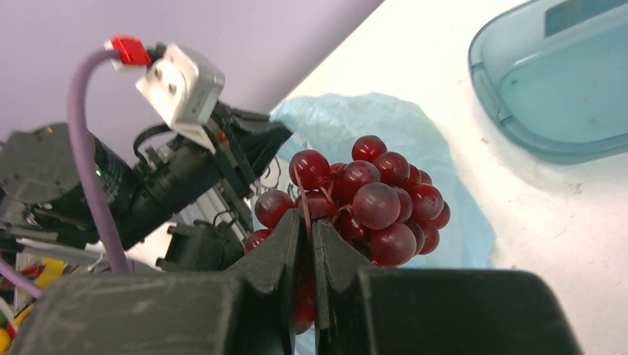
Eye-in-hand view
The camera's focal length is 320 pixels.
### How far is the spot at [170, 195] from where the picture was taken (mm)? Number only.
265

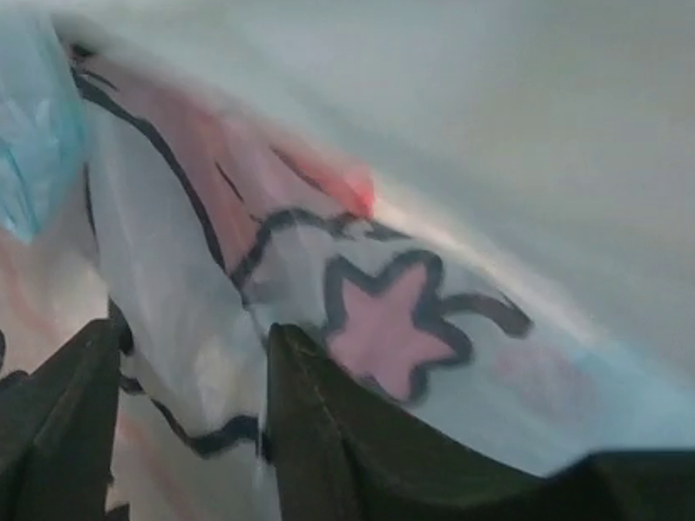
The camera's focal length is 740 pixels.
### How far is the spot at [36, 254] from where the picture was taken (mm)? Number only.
153

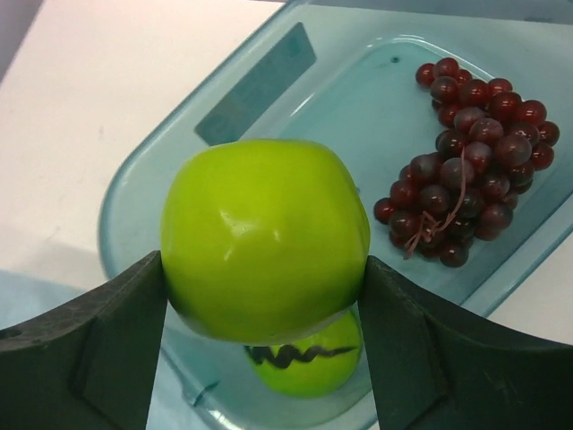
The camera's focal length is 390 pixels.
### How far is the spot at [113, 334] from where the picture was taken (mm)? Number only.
89

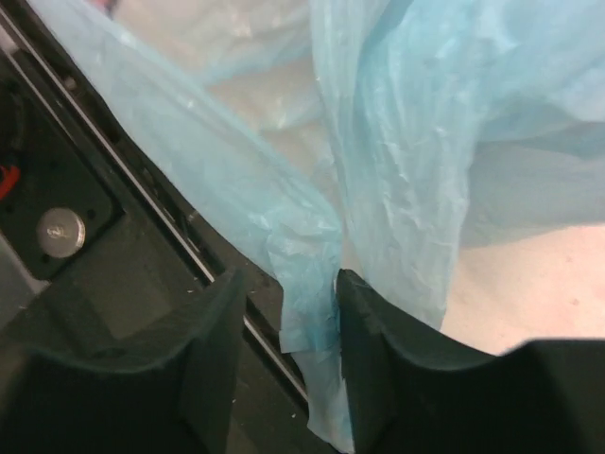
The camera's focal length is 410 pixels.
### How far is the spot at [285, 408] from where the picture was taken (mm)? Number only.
226

